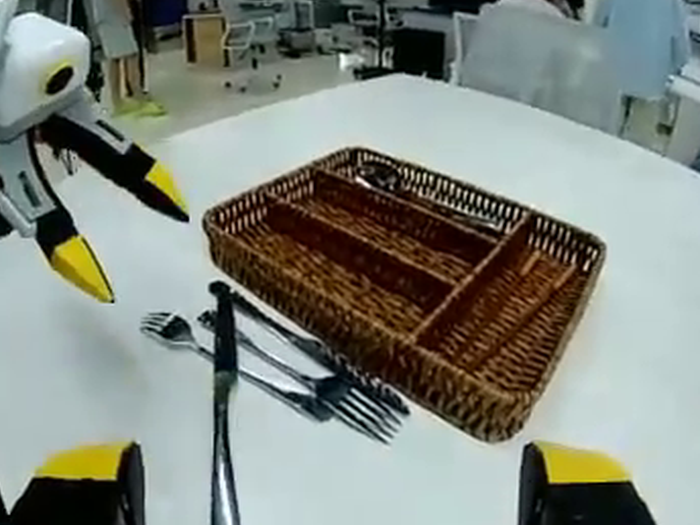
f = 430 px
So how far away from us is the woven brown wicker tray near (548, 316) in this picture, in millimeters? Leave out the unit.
376

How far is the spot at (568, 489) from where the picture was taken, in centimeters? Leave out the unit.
7.7

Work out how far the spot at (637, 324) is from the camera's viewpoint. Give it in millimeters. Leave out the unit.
374

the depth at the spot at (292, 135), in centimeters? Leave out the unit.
75.1

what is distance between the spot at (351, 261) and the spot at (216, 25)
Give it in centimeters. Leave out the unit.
506.3

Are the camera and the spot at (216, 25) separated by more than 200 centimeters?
Yep.

